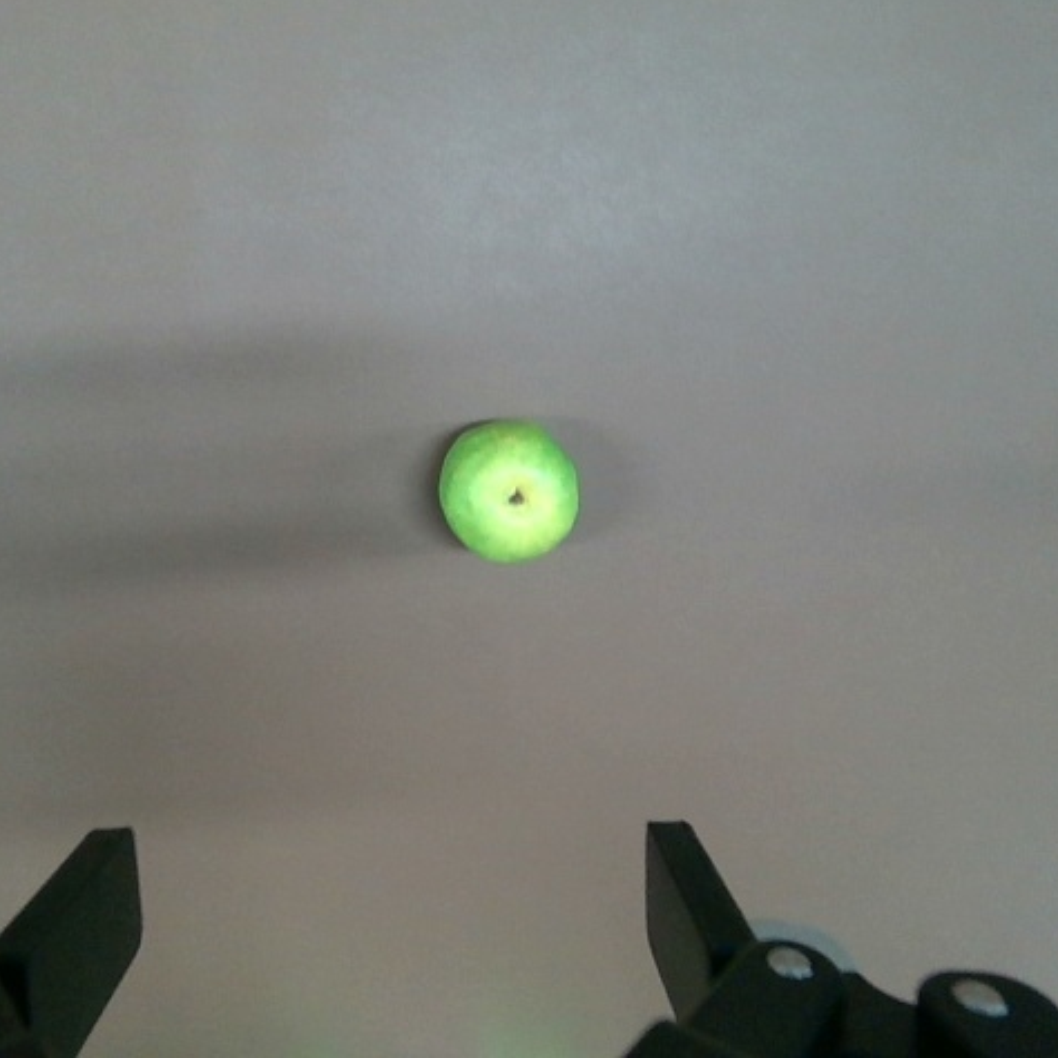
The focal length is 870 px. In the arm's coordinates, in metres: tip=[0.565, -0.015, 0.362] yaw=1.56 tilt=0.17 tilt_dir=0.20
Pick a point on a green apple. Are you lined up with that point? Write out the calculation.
Green apple: pixel (505, 476)
Spot straight below the gripper: (402, 457)
Gap right in the image: about 0.054 m
Gap up in the image: about 0.002 m
Image right, in the arm's axes = (cos(yaw), sin(yaw)) = (cos(1.56), sin(1.56)) = (0.011, 1.000)
Image up, in the arm's axes = (-sin(yaw), cos(yaw)) = (-1.000, 0.011)
Move = gap right * image right + gap up * image up = 0.054 * (0.011, 1.000) + 0.002 * (-1.000, 0.011) = (-0.001, 0.054) m
New position = tip + move = (0.565, -0.015) + (-0.001, 0.054) = (0.564, 0.039) m
Length of the move = sqrt((-0.001)^2 + 0.054^2) = 0.054 m
Lined up (within 0.02 m)? 0.054 >= 0.02, so no
